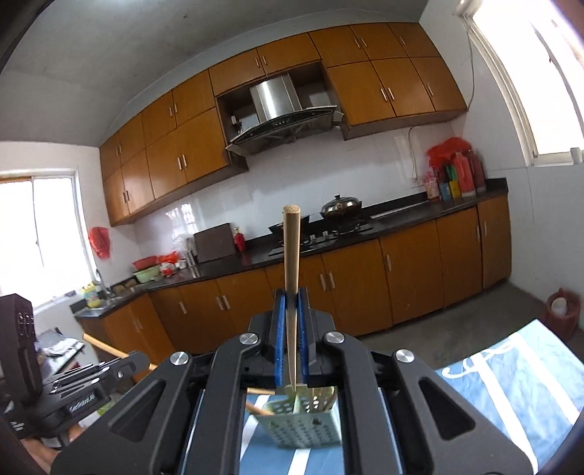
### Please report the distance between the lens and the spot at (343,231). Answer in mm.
Roughly 1472 mm.

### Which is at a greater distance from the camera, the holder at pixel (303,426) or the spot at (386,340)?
The spot at (386,340) is more distant.

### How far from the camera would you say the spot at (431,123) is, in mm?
Its depth is about 1539 mm.

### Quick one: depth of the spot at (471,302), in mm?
Roughly 1241 mm from the viewpoint.

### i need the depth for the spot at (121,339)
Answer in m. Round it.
1.18 m.

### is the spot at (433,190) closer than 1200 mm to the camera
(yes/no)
No

